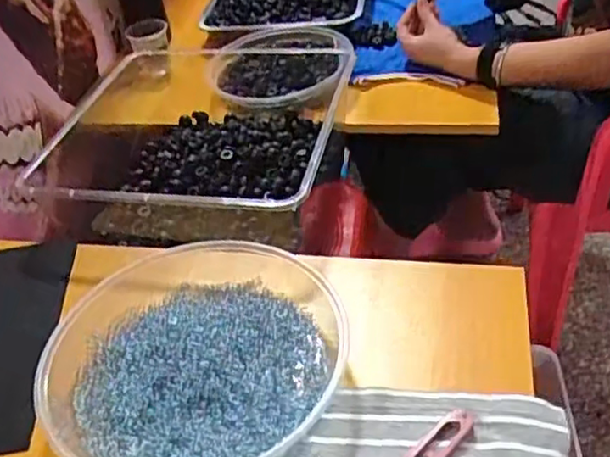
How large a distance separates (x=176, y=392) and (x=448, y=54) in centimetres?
62.3

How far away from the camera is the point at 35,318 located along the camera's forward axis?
638mm

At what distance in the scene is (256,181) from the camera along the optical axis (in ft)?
2.416

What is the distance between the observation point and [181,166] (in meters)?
0.762

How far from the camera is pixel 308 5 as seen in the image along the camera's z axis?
1.142 metres

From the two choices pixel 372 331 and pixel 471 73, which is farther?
pixel 471 73

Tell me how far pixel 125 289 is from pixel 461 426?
0.327 metres

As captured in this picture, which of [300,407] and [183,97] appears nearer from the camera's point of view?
[300,407]

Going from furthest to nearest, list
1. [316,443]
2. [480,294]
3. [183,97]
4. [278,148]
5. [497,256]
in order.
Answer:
[497,256] → [183,97] → [278,148] → [480,294] → [316,443]

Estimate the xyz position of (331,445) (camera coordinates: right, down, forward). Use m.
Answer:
(0.018, 0.151, 0.464)

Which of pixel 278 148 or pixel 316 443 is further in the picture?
pixel 278 148

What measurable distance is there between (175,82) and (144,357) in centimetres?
61.9

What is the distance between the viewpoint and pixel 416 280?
0.593m

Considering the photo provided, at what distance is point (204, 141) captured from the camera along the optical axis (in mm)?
771

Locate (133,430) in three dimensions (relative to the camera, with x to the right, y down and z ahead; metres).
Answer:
(-0.122, 0.143, 0.473)

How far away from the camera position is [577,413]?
1073mm

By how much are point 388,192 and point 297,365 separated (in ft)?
2.066

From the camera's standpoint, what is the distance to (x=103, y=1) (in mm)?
1054

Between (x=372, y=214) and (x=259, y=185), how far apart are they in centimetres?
35.1

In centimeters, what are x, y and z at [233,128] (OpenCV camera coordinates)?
(-8.8, -12.3, 81.6)

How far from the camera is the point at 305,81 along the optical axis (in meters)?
0.927

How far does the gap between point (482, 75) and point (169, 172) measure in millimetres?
437

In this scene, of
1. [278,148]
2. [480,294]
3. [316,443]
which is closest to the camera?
[316,443]
